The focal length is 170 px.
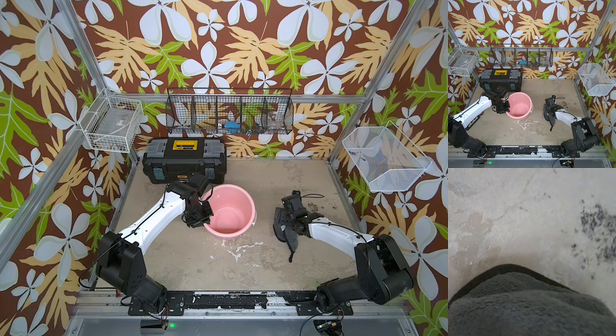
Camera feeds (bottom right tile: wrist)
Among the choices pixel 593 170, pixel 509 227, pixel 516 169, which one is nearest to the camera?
pixel 509 227

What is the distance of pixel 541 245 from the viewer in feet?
0.575

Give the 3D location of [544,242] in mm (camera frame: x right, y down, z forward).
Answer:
(10, -8, 177)

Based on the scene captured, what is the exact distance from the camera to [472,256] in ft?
0.488

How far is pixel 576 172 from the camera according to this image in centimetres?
21.4

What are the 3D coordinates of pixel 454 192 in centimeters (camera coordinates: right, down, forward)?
(-7.7, -5.8, 16.3)

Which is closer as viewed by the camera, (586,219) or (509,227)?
(509,227)

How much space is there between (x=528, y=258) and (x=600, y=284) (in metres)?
0.070

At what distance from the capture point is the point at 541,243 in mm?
176

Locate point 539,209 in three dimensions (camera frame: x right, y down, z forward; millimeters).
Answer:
(5, -39, 186)

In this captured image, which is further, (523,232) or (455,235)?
(523,232)

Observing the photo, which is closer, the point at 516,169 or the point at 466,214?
the point at 466,214

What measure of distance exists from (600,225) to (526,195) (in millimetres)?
79

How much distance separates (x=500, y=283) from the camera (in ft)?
0.458

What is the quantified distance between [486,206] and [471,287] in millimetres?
78

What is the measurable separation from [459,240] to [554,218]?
0.318ft

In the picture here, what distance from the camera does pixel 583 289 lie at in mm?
175

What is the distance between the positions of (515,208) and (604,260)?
0.318 feet

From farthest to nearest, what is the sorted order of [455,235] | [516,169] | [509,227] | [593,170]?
[593,170], [516,169], [509,227], [455,235]

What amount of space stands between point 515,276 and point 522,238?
0.123ft

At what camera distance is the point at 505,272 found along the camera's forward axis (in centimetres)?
15.1

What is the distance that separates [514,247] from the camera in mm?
165

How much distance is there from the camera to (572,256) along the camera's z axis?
0.182m
